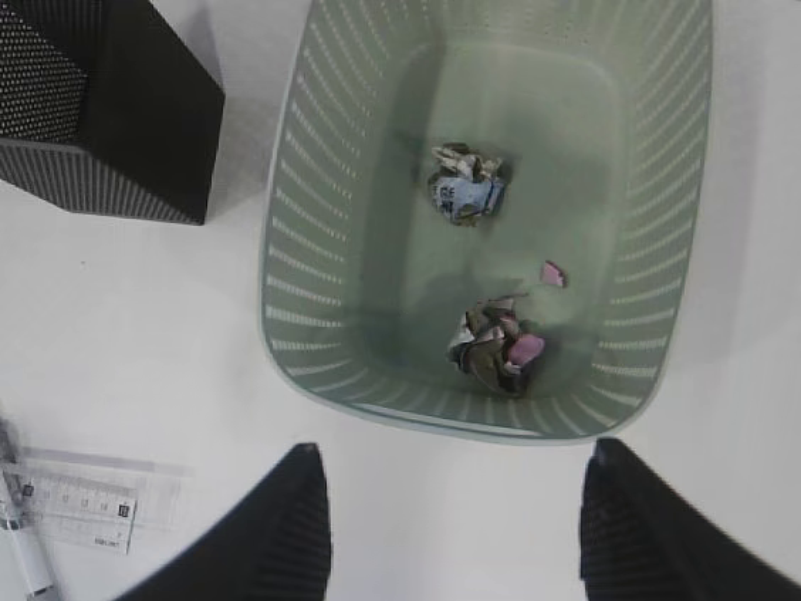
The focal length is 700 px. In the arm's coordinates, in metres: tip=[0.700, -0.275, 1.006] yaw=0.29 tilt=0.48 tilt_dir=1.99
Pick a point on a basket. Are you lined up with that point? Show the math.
Basket: pixel (293, 229)
Going straight down, the gripper lands at: (470, 388)
Error right in the image: about -0.070 m
Error up in the image: about 0.068 m
Image right, in the arm's axes = (cos(yaw), sin(yaw)) = (cos(0.29), sin(0.29)) = (0.958, 0.286)
Image up, in the arm's axes = (-sin(yaw), cos(yaw)) = (-0.286, 0.958)
Move = error right * image right + error up * image up = -0.070 * (0.958, 0.286) + 0.068 * (-0.286, 0.958) = (-0.087, 0.045) m
Target = tip + move = (0.700, -0.275) + (-0.087, 0.045) = (0.613, -0.230) m
Distance to move = sqrt((-0.087)^2 + 0.045^2) = 0.098 m
Lined up (within 0.02 m)? 0.098 >= 0.02, so no
